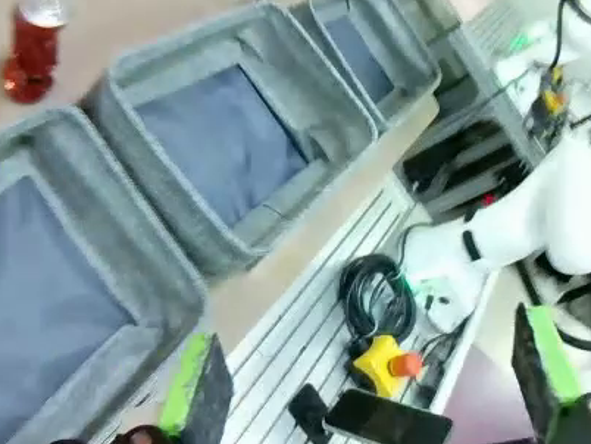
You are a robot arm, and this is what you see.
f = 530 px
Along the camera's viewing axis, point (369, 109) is 696 millimetres out.
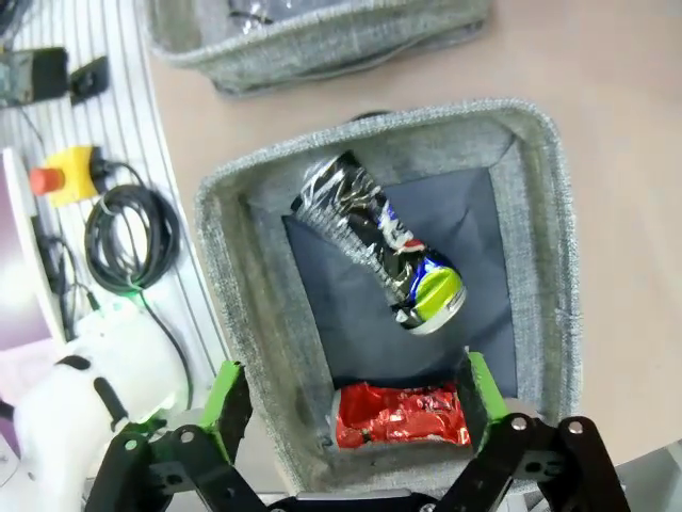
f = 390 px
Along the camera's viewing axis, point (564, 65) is 243 millimetres out.
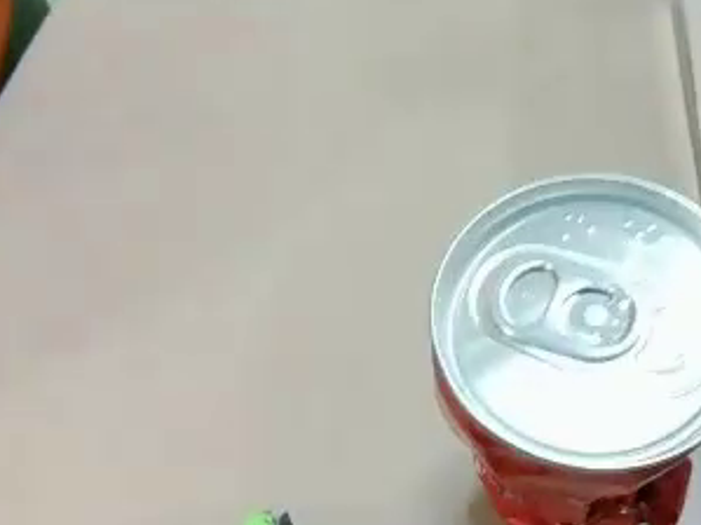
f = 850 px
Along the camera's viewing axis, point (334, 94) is 336 millimetres out.
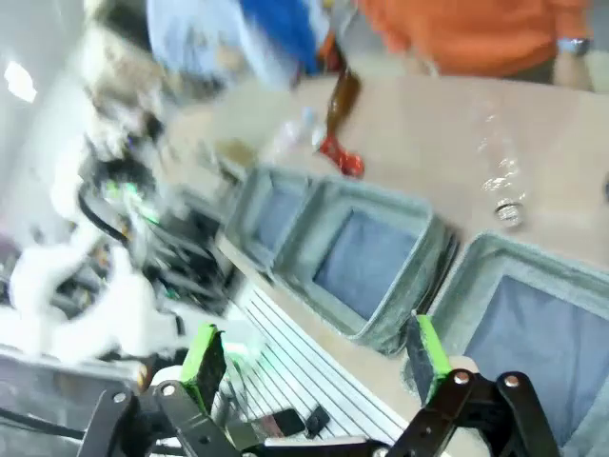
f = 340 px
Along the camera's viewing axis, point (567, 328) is 329 millimetres out.
